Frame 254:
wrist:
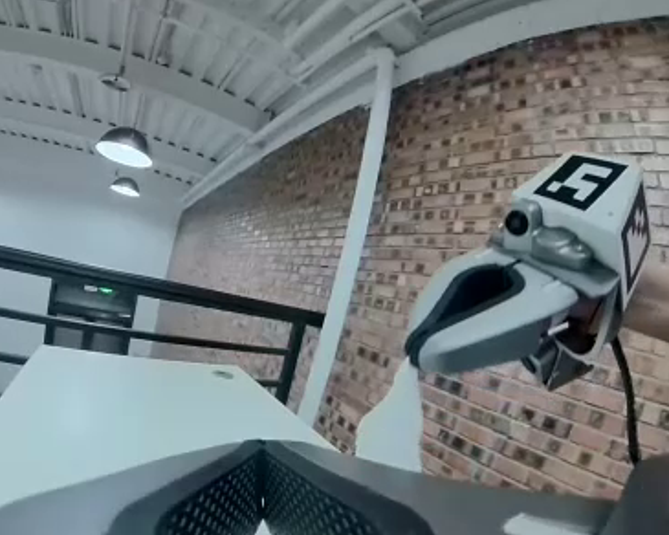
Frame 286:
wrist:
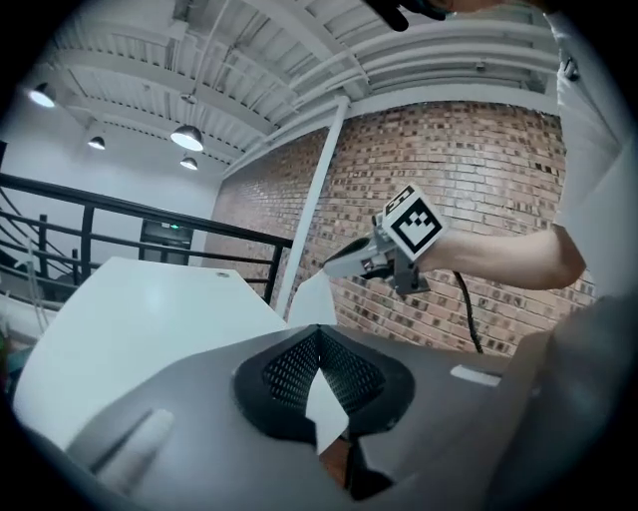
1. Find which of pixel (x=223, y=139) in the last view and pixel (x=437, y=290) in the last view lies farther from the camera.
Pixel (x=223, y=139) in the last view.
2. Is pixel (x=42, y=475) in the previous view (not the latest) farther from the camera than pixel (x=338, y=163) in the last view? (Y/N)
N.
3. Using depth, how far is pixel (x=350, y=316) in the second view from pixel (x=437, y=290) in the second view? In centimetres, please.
57.6 centimeters.
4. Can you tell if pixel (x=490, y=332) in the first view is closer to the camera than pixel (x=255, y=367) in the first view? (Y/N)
Y.
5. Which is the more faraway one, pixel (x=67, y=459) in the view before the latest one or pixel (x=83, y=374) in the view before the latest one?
Pixel (x=83, y=374) in the view before the latest one.
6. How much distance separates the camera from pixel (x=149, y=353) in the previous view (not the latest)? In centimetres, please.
523.3 centimeters.
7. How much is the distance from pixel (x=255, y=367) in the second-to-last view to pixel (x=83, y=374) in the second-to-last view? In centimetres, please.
159.5 centimeters.
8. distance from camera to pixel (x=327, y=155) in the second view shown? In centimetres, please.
115.1 centimeters.
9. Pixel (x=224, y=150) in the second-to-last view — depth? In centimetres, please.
407.7 centimeters.
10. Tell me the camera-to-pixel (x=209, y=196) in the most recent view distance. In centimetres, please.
454.8 centimeters.
